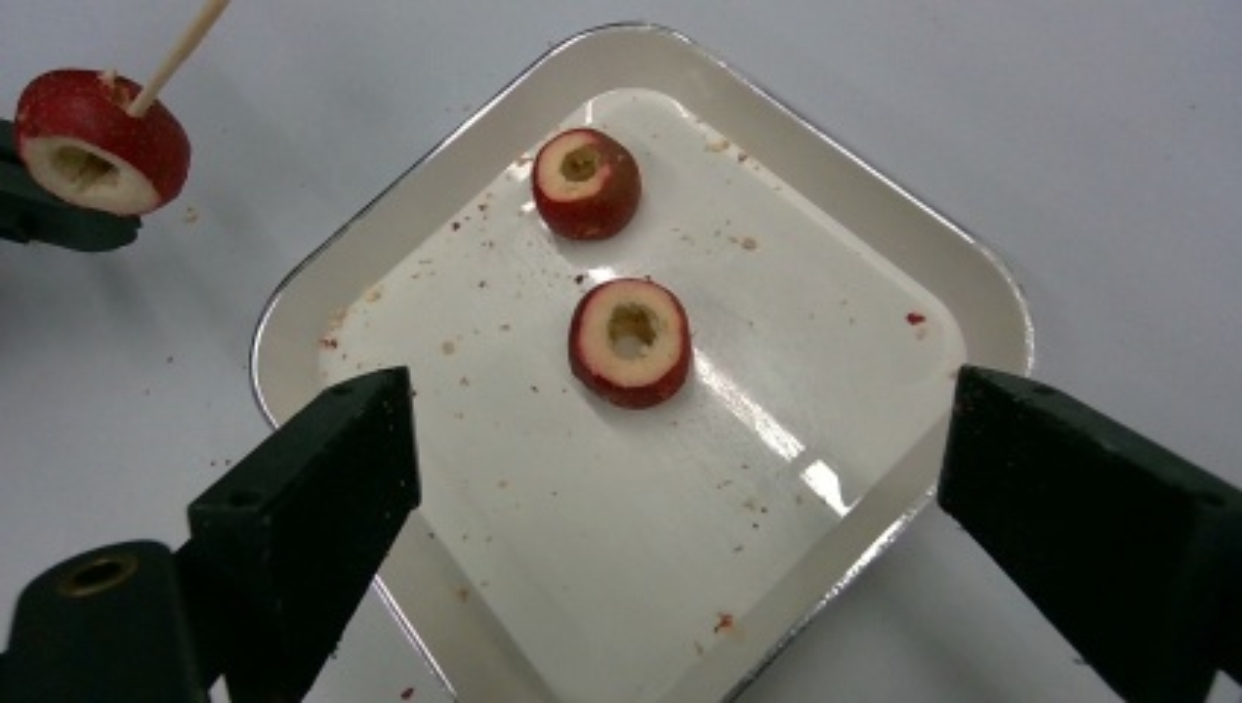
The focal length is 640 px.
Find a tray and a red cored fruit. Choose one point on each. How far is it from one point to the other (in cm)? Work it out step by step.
Tray: pixel (631, 543), depth ≈ 14.9 cm
Red cored fruit: pixel (631, 355), depth ≈ 14.6 cm
Difference in the image plane ≈ 4.4 cm
Depth difference = 14.9 − 14.6 = 0.3 cm
Total distance = √(difference in the image plane² + depth difference²) = √(4.4² + 0.3²) = 4.4 cm
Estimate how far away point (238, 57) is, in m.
0.235
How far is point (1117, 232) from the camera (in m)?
0.154
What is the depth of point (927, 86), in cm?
17.6
